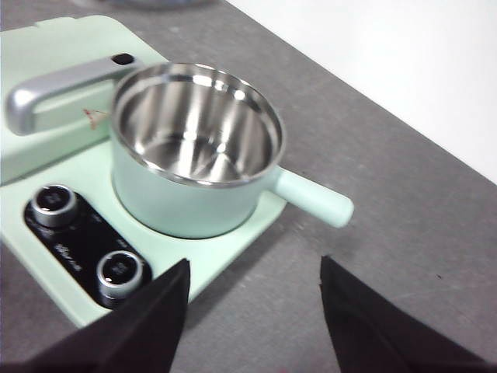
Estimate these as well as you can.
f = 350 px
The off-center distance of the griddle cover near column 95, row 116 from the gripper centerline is 6.2 inches left.
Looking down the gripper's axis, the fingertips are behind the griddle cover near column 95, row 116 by 9.8 inches.
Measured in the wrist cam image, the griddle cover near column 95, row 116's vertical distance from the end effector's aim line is 0.4 inches up.
